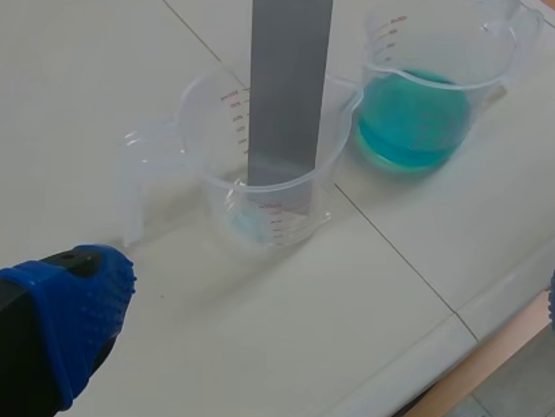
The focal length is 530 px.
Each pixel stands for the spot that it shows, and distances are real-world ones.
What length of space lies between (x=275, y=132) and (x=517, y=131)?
0.20 metres

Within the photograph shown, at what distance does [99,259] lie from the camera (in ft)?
0.33

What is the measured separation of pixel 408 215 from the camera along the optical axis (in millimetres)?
351

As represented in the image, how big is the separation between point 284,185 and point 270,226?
0.142 ft

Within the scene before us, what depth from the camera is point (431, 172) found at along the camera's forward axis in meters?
0.37

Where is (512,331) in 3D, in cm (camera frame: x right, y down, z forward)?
(23.9, 12.4, 52.1)

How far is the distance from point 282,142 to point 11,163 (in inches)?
7.69

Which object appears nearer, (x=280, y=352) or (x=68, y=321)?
(x=68, y=321)

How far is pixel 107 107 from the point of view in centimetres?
40.3

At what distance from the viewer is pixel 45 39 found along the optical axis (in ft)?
1.45

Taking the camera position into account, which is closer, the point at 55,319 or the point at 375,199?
the point at 55,319

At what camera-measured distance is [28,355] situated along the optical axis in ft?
0.27

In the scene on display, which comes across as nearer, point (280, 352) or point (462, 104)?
point (280, 352)

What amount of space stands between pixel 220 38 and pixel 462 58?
192mm

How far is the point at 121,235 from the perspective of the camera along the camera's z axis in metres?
0.34

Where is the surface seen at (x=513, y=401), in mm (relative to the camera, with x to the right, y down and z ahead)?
(453, 369, 972)

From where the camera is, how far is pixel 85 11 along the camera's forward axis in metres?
0.46

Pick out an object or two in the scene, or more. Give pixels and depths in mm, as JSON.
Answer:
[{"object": "plate", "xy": [292, 53], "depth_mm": 282}]
